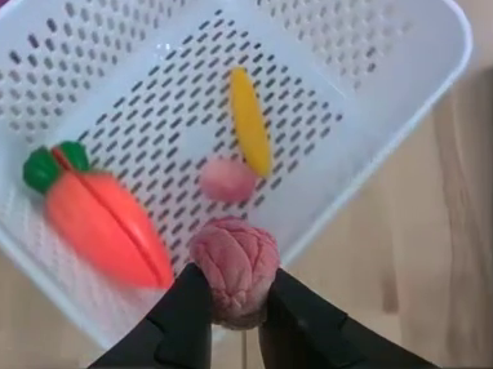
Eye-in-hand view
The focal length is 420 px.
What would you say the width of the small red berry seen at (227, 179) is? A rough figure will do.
0.03 meters.
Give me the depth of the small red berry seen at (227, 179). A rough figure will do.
0.23 meters.
